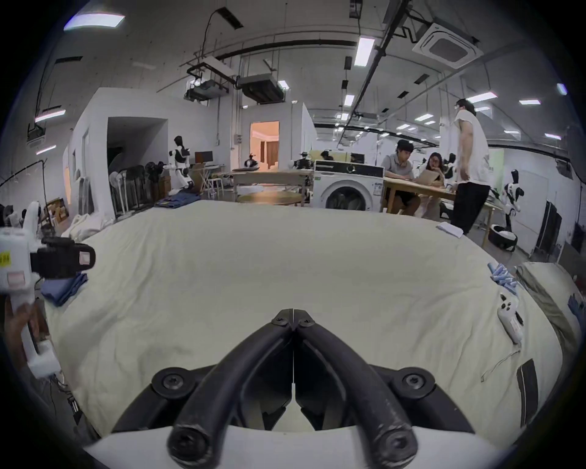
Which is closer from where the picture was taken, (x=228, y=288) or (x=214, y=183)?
(x=228, y=288)

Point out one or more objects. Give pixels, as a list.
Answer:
- white controller (508, 321)

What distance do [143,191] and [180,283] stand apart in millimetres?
5182

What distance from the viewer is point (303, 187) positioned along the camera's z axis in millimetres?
1641

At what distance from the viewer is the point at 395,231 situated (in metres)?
0.669

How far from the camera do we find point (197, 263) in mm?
409

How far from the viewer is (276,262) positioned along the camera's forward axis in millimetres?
438

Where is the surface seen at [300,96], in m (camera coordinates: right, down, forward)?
(0.354, -6.546, 6.525)

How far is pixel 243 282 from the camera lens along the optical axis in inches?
14.10

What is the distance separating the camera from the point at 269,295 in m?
0.326

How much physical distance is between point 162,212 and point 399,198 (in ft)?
7.659

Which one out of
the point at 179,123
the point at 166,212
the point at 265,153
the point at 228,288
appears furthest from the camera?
the point at 265,153

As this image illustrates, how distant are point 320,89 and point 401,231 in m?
8.640

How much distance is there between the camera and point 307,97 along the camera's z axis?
6491 mm

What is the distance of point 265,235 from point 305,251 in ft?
0.555

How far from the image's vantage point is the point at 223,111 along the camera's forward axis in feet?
15.794

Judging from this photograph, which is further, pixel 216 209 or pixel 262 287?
pixel 216 209

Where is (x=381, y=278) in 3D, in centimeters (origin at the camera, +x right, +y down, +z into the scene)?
(21.1, 10.5, 37.4)
